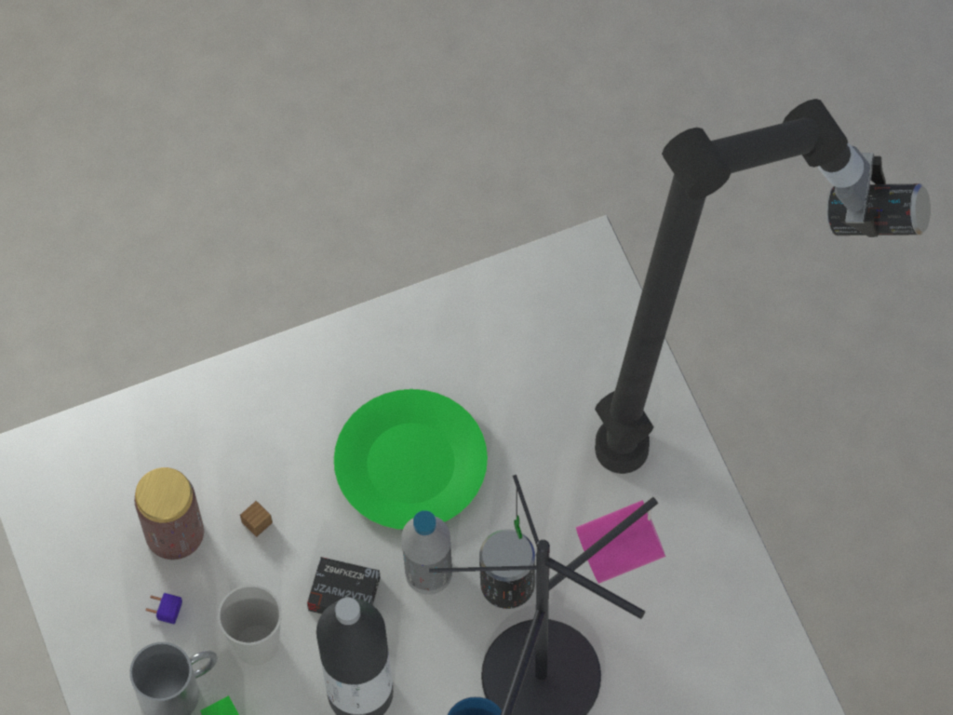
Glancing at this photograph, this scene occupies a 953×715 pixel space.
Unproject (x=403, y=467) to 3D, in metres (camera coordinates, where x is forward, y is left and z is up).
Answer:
(3.998, 0.101, -0.152)

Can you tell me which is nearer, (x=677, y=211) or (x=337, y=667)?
(x=677, y=211)

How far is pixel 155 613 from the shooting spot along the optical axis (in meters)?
3.914

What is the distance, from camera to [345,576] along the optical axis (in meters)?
3.901

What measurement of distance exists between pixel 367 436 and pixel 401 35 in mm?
1418

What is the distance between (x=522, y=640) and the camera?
387.5 centimetres

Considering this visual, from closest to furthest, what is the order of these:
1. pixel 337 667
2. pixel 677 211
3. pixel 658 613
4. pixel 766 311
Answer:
pixel 677 211
pixel 337 667
pixel 658 613
pixel 766 311

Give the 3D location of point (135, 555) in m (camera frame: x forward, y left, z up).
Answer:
(3.952, 0.464, -0.269)

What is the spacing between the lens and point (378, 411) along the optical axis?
4.024 meters

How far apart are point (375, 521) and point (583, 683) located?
363mm

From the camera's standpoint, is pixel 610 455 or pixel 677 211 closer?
pixel 677 211

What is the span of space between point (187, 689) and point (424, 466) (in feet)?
1.538

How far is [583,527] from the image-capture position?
3.672 m

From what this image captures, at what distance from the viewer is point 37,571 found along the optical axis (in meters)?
3.944

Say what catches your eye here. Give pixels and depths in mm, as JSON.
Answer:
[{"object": "can", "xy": [886, 209], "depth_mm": 3707}]

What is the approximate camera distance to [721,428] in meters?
4.905

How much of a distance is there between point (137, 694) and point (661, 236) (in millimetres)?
930

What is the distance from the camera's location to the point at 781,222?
5074 millimetres
